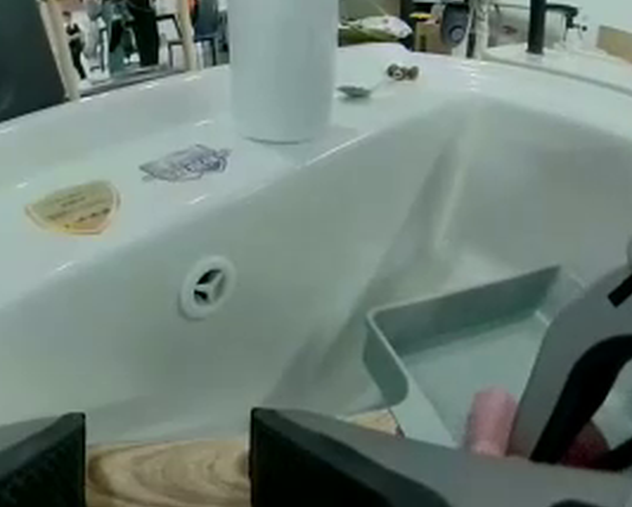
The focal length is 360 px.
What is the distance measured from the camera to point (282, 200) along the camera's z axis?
158 mm

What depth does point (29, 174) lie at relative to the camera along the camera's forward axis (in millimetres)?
127

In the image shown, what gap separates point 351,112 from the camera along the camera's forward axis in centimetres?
22.9

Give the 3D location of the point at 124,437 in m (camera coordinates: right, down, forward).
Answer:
(-0.075, 0.080, 0.127)

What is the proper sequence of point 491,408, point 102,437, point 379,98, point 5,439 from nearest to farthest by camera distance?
1. point 5,439
2. point 102,437
3. point 491,408
4. point 379,98

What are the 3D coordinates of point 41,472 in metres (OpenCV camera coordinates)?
(-0.054, 0.050, 0.055)

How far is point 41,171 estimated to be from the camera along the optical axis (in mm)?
131

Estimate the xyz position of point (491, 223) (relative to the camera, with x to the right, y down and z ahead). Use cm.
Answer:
(15.7, -2.5, 33.1)

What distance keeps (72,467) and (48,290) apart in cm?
5.3

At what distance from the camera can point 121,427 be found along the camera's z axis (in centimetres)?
12.4

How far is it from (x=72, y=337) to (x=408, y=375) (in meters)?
0.155

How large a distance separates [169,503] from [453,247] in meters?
0.314

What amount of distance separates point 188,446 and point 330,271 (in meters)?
0.126

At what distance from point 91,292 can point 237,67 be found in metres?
0.130

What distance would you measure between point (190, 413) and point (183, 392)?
16 mm

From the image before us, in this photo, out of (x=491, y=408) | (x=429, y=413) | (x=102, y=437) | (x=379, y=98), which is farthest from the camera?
(x=379, y=98)

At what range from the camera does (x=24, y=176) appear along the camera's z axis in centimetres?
12.5

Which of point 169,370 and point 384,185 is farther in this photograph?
point 384,185

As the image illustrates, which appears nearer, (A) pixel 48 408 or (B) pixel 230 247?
(A) pixel 48 408

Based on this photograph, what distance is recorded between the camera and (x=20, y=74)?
0.964 feet

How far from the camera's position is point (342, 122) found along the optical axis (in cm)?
21.1

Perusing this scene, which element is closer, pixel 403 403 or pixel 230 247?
pixel 230 247

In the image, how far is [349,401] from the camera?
23.4cm
